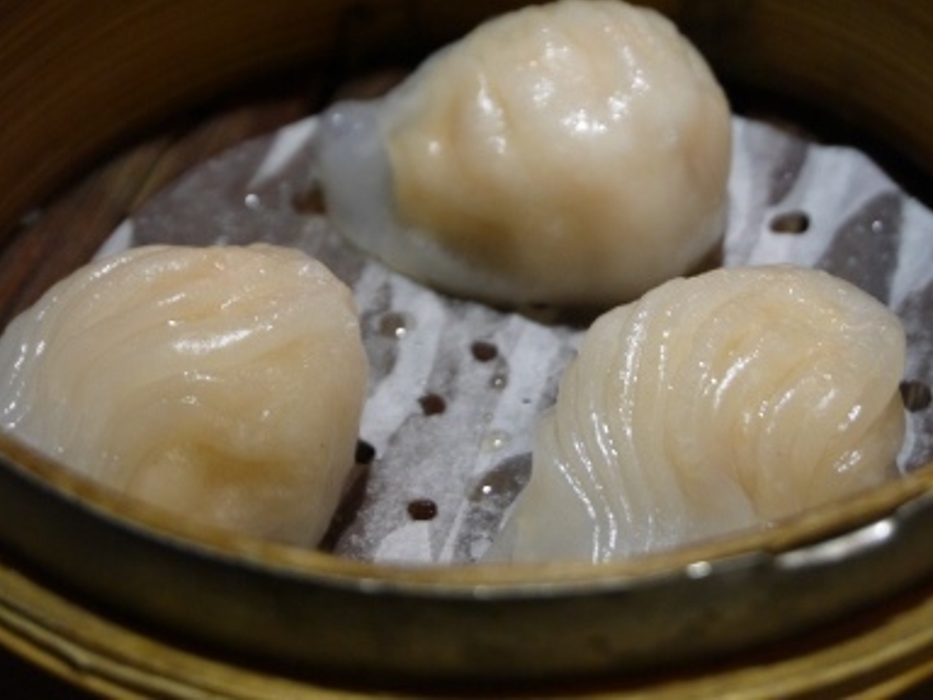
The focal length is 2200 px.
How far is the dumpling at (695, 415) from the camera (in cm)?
25.0
